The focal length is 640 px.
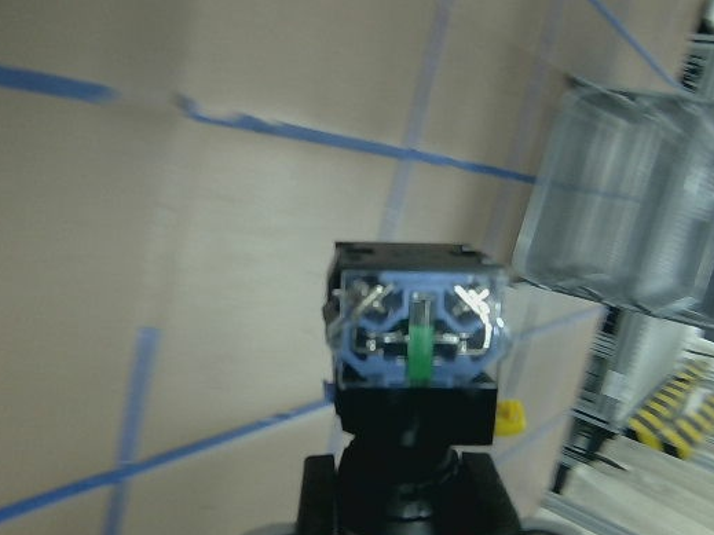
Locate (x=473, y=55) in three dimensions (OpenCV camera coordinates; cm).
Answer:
(11.5, -21.0, 63.2)

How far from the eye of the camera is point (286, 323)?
51.3cm

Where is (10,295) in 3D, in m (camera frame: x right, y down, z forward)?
(-0.176, 0.014, 0.321)

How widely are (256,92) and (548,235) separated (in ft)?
1.98

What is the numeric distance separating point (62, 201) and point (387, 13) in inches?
11.72

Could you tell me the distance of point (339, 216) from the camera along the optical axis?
0.53 meters

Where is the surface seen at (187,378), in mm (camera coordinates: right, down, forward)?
(-117, 77, 441)

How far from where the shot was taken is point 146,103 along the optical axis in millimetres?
354

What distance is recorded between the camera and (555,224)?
920mm

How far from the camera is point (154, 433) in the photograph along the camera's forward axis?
0.43 meters

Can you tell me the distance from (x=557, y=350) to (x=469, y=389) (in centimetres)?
113.6

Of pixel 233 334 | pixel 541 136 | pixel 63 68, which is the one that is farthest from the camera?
pixel 541 136

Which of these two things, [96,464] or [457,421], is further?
[96,464]

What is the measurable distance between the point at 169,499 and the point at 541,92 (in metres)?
0.62

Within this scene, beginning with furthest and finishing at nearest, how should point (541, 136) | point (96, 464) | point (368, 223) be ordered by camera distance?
point (541, 136) → point (368, 223) → point (96, 464)

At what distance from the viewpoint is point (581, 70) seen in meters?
0.87

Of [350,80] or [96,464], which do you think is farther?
[350,80]

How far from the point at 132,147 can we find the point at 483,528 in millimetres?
297

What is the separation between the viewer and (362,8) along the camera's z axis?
47.8cm

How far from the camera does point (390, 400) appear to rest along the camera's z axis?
0.417 feet

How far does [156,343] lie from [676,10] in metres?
1.16

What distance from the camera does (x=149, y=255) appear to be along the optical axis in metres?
0.38
